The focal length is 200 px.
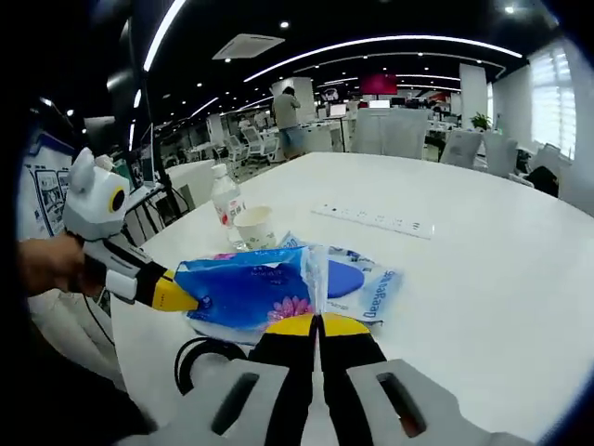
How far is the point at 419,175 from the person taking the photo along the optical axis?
648mm

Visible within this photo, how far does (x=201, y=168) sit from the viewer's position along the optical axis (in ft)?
5.855

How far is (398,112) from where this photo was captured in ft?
2.921

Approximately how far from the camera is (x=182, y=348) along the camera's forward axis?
19.9 centimetres

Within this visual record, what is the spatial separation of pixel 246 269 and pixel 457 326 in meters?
0.272

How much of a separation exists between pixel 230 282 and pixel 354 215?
35.9cm

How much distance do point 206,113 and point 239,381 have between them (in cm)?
683.1

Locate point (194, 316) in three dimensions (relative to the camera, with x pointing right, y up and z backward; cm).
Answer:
(-12.4, -9.6, -16.5)

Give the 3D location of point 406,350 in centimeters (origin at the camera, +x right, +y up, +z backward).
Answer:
(11.6, -15.1, -18.1)

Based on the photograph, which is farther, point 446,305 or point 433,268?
point 433,268

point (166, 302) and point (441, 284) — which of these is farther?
point (441, 284)

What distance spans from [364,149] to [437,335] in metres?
1.157

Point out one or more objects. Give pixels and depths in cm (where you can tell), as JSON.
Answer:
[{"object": "long white power strip", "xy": [372, 220], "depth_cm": 42.6}, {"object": "black cable", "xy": [188, 360]}, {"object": "tissue pack", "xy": [246, 290], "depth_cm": 14.6}]

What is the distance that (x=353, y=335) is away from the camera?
0.267ft

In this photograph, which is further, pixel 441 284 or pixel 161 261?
pixel 161 261

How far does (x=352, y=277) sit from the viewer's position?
28.2cm

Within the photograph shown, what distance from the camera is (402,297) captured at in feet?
0.820

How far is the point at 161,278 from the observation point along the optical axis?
152mm
